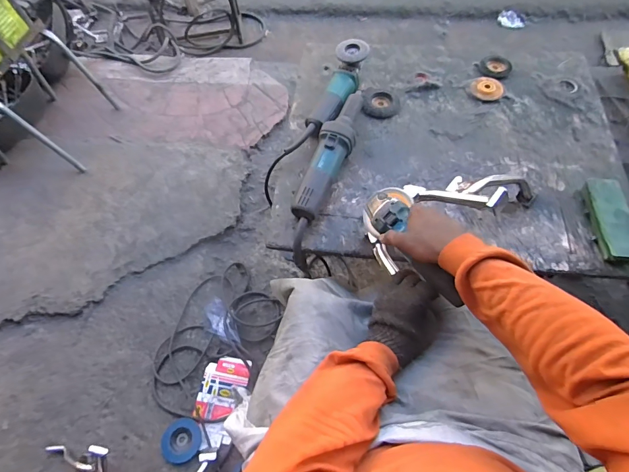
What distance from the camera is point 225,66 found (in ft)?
5.021

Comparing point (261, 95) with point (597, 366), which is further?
point (261, 95)

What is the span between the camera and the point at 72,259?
1.194m

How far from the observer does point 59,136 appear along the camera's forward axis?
4.894ft

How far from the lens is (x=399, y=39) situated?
1885 mm

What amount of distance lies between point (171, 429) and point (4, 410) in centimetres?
49.6

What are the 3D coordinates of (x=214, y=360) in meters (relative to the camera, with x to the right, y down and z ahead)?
(-0.283, 0.354, 1.066)

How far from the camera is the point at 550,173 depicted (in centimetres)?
82.8

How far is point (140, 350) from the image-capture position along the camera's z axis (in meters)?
1.097

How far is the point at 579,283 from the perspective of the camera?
1102 mm

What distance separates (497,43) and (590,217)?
4.352 feet

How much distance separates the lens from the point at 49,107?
1554 millimetres

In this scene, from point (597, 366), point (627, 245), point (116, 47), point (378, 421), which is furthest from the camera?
point (116, 47)

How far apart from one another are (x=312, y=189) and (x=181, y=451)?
0.757 meters

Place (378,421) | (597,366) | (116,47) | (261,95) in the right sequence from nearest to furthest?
(597,366) → (378,421) → (261,95) → (116,47)

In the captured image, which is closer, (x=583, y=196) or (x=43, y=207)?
(x=583, y=196)

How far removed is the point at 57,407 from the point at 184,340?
1.294 ft

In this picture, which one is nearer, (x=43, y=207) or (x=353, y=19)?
(x=43, y=207)

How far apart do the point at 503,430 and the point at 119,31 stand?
87.50 inches

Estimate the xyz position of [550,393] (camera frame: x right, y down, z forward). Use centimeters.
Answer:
(27.6, 18.4, 43.7)

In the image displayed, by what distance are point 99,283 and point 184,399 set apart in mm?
457

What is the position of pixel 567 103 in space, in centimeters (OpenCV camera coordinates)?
(61.7, -32.4, 90.8)

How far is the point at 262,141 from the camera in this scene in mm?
1397
